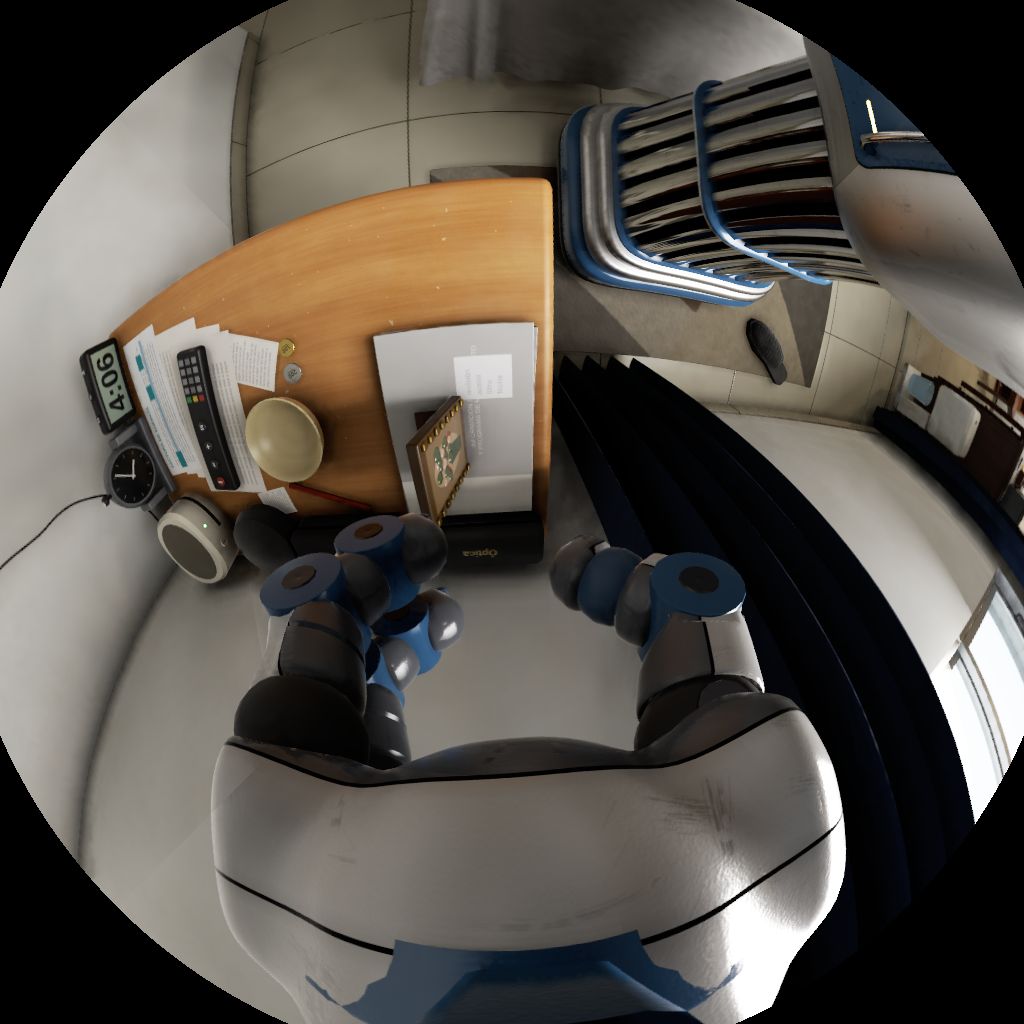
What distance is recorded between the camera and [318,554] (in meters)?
0.08

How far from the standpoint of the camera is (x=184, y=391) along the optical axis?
0.775 ft

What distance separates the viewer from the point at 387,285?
0.23 m

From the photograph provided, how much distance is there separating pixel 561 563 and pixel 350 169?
38.94 inches

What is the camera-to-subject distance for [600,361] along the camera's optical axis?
2.710 feet

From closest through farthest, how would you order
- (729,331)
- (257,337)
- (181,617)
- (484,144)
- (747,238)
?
(257,337)
(747,238)
(181,617)
(484,144)
(729,331)

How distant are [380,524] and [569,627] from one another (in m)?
0.31

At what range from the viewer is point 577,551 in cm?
9.7

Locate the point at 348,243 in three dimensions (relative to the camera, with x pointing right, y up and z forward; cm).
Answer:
(-14.1, 23.2, 20.1)

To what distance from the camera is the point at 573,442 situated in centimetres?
45.7

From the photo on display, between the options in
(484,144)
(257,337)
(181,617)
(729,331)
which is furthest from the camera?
(729,331)

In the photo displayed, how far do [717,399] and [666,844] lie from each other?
1157 mm

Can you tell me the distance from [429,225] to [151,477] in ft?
1.59

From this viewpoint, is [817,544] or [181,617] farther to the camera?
[181,617]

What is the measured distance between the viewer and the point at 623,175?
35.3 cm

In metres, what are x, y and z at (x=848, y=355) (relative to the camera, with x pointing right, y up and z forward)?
(1.330, 0.619, 0.744)

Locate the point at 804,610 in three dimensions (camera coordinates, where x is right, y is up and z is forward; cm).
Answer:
(23.6, -8.0, 19.1)

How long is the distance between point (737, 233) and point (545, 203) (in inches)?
11.58

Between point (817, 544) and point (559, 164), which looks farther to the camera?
point (559, 164)

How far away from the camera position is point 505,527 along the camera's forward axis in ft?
1.22

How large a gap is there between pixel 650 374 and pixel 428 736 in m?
0.78

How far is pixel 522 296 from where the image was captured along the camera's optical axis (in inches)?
9.85

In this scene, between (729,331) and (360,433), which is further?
(729,331)
